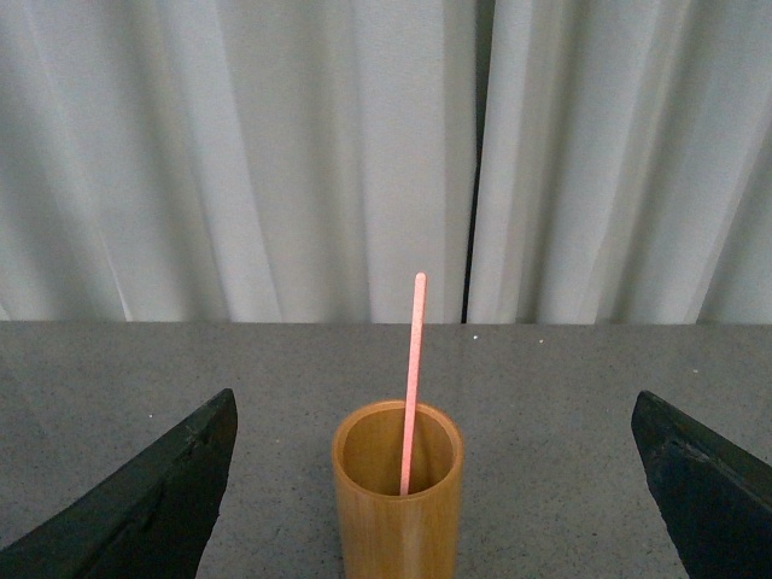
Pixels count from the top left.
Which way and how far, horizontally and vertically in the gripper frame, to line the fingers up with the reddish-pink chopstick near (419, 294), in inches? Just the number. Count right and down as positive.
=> [0.5, 3.3]
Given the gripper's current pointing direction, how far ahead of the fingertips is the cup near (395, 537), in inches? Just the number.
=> 3.5
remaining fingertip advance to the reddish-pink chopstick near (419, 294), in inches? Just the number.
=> 7.6
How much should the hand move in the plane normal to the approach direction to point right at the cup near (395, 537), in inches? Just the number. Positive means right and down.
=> [-0.1, 7.3]
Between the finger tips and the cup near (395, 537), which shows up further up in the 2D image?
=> the finger tips
